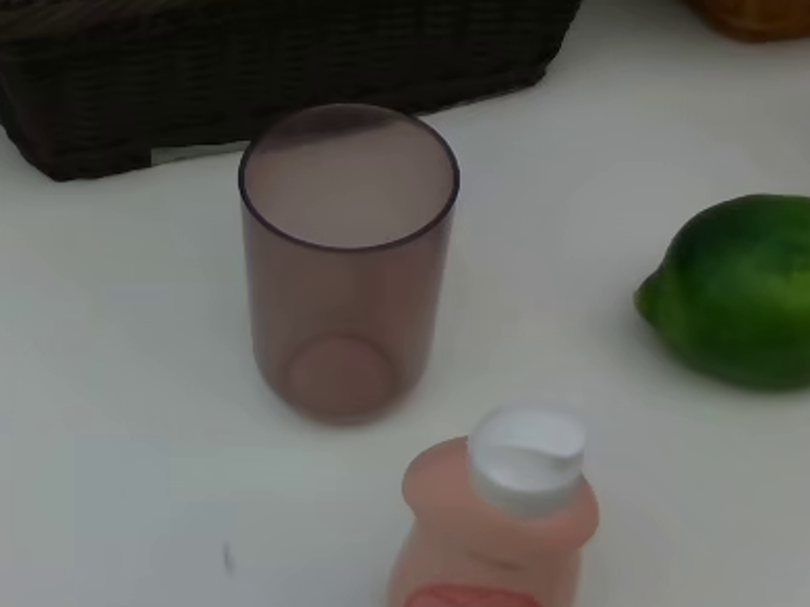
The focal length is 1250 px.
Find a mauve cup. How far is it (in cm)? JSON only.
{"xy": [346, 257], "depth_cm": 37.2}
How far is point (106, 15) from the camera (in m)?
0.457
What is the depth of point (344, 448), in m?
0.455
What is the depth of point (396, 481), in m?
0.445
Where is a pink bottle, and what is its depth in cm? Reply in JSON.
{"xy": [498, 558], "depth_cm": 33.0}
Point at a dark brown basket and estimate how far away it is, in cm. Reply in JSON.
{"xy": [257, 32], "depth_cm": 48.8}
